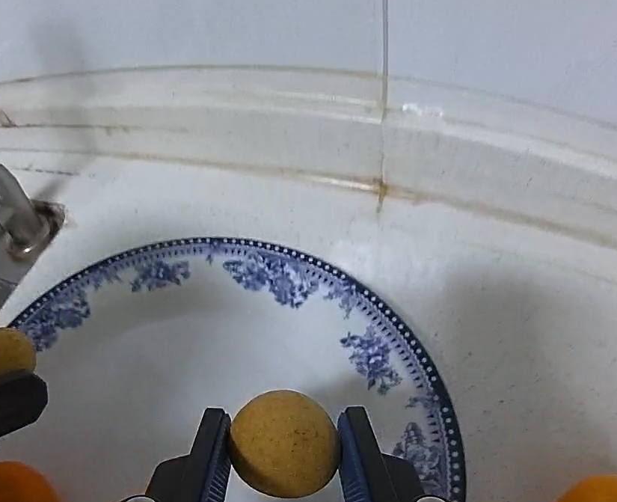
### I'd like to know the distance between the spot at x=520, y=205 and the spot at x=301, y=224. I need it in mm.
roughly 118 mm

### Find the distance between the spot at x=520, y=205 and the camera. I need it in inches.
roughly 9.0 in

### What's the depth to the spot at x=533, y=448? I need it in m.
roughly 0.153 m

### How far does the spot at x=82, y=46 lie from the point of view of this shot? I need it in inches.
roughly 10.2 in

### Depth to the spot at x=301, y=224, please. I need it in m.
roughly 0.242 m

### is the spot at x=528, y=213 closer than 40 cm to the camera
yes

